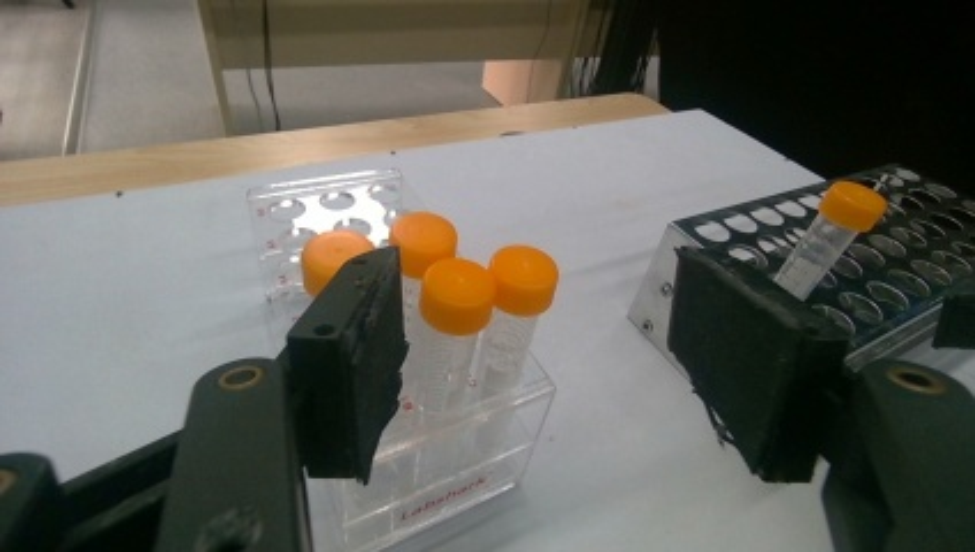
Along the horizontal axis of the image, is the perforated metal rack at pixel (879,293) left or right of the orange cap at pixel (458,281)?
Right

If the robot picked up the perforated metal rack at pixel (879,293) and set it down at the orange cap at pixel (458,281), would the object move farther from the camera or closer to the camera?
Closer

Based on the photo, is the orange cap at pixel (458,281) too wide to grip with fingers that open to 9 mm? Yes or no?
Yes

